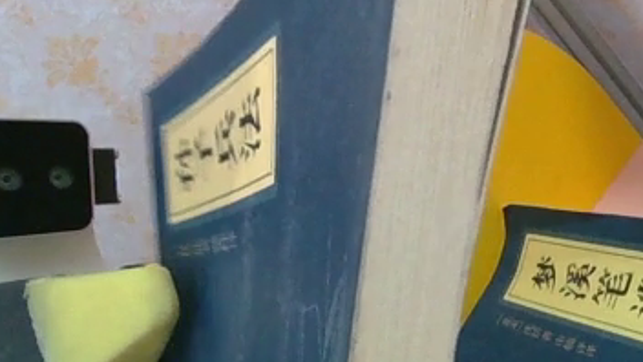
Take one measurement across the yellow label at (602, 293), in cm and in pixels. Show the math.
True span: about 3.0 cm
Endpoints: (593, 326), (617, 248)
Span in pixels = sqrt((617 - 593)^2 + (326 - 248)^2) = 82 px
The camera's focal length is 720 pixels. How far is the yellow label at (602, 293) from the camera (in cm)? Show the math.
Depth = focal length * true span / span in pixels = 720 * 3.0 / 82 = 26.3 cm
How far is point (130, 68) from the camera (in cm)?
66.9
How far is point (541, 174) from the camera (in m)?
0.324
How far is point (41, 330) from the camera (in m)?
0.183
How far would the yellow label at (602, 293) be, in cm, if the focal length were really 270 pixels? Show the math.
Depth = focal length * true span / span in pixels = 270 * 3.0 / 82 = 9.9 cm
